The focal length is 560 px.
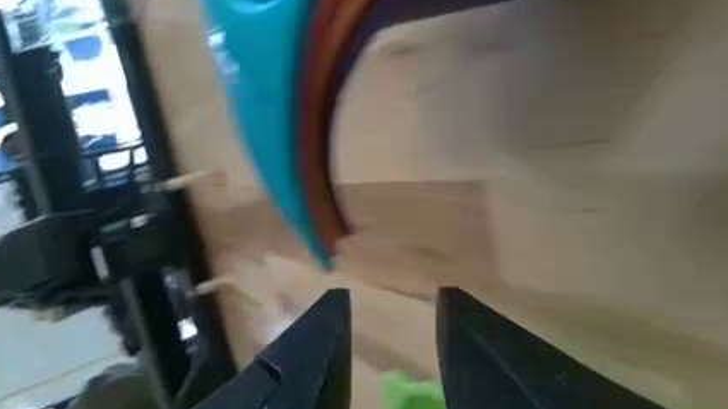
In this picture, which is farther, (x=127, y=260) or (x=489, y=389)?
(x=127, y=260)

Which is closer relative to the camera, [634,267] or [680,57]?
[680,57]

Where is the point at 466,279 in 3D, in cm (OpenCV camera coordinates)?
(3.2, 2.4, 17.7)

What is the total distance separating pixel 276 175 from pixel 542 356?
2.44 inches

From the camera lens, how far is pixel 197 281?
558 millimetres

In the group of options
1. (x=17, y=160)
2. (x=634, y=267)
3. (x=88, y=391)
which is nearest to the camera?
(x=634, y=267)

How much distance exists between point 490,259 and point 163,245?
0.446m

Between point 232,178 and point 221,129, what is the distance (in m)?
0.036

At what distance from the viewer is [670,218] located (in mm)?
111

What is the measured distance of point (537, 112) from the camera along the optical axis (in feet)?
0.436

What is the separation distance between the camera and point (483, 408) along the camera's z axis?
0.080 metres

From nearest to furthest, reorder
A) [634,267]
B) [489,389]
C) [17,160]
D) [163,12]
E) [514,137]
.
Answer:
[489,389] < [634,267] < [514,137] < [163,12] < [17,160]

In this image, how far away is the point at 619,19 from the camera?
10.9 cm

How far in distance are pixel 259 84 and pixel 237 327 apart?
46.8 centimetres

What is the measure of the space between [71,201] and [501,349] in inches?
35.38

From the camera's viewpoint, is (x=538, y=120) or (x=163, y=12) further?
(x=163, y=12)

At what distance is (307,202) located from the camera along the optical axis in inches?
4.51

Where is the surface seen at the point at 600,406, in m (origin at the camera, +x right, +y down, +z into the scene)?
(0.027, 0.023, 0.063)

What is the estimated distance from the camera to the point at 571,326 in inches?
5.59

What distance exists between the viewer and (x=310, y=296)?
317 millimetres

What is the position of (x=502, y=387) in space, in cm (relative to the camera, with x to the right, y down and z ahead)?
(1.8, 2.4, 7.3)

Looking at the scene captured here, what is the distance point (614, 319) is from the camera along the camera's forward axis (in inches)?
5.09

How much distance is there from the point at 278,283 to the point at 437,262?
19.7 cm
